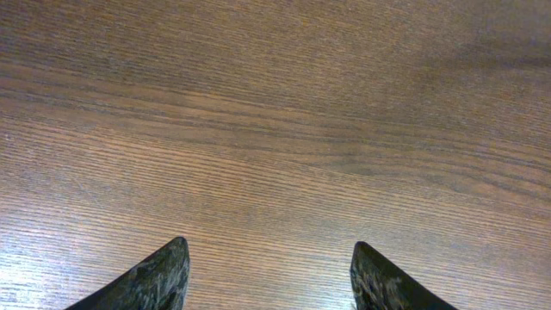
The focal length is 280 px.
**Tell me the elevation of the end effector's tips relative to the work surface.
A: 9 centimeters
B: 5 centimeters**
A

